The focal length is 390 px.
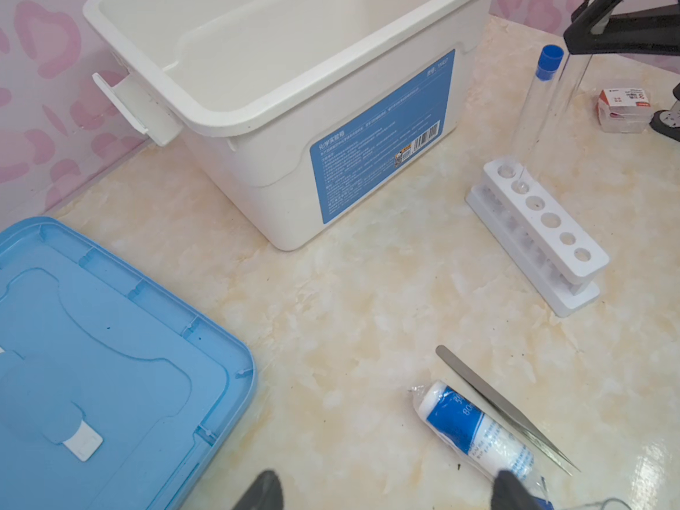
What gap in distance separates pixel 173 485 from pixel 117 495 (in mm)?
41

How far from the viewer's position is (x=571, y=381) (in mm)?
303

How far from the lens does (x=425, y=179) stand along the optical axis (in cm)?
44.4

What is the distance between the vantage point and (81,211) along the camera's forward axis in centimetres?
47.7

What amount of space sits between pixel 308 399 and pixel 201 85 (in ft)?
1.097

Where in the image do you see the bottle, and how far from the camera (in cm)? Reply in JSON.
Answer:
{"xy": [473, 428], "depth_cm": 26.7}

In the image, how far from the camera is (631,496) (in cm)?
25.5

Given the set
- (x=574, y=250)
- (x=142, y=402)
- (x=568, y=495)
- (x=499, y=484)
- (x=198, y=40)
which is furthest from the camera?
(x=198, y=40)

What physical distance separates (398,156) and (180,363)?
28.2 cm

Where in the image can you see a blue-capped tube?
(534, 102)

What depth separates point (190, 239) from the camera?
0.437 m

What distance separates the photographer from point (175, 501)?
0.949ft

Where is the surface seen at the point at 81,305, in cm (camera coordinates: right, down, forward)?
(-24.2, 4.6, 39.8)

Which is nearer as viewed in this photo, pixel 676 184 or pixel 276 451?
pixel 276 451

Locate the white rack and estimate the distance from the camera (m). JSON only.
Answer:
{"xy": [560, 230], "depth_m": 0.325}

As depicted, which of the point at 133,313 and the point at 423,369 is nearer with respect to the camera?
the point at 423,369

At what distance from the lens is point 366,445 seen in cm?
30.0

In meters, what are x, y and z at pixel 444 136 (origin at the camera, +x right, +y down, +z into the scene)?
(0.128, -0.133, 0.465)

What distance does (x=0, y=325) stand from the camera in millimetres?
398

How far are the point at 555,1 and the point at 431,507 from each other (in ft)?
2.308
